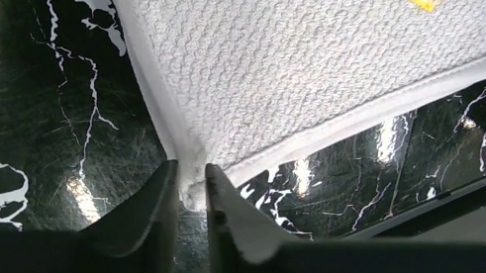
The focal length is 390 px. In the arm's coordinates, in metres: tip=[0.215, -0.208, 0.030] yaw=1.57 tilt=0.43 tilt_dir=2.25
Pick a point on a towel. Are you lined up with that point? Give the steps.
Towel: at (295, 14)
Spot straight below the gripper: (185, 159)
Error right in the picture ≈ 0.045 m
Error up in the picture ≈ 0.053 m
Picture right, in the arm's axes = (cos(yaw), sin(yaw)) = (cos(1.57), sin(1.57)) = (0.001, 1.000)
Picture up, in the arm's axes = (-sin(yaw), cos(yaw)) = (-1.000, 0.001)
Move = error right * picture right + error up * picture up = 0.045 * (0.001, 1.000) + 0.053 * (-1.000, 0.001) = (-0.053, 0.045) m
Goal = tip + move = (0.215, -0.208) + (-0.053, 0.045) = (0.162, -0.163) m
Length of the move = sqrt((-0.053)^2 + 0.045^2) = 0.070 m
Lined up (within 0.02 m)? 0.070 >= 0.02, so no
